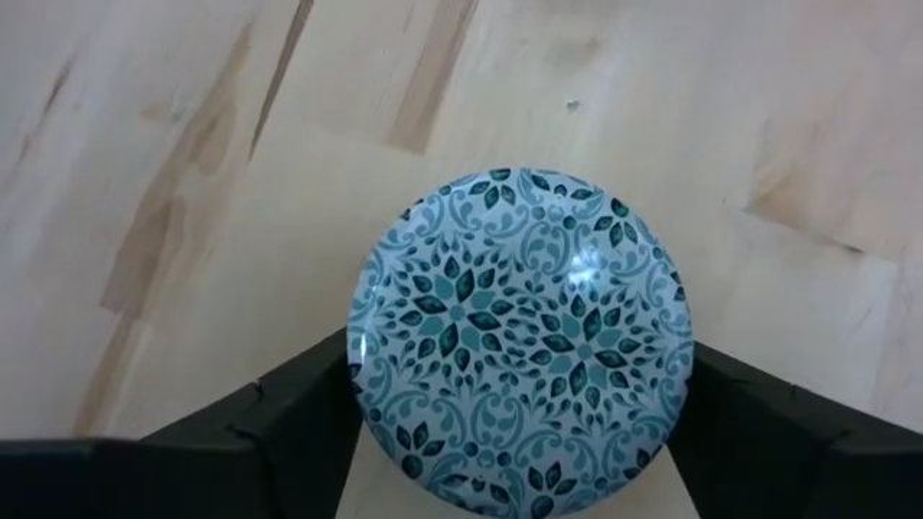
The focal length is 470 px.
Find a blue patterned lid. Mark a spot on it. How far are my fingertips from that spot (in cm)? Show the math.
Where the fingertips would meet: at (508, 346), depth: about 11.0 cm
Blue patterned lid: at (521, 332), depth: about 7.9 cm
Forward = object depth - fingertip depth = 7.9 - 11.0 = -3.1 cm
Right of the fingertips: about -0.1 cm
Down from the fingertips: about -0.8 cm
Total distance = sqrt(forward^2 + right^2 + down^2) = sqrt((-3.1)^2 + (-0.1)^2 + (-0.8)^2) = 3.2 cm
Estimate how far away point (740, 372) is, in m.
0.08
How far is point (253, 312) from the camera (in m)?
0.14
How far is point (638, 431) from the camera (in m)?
0.08
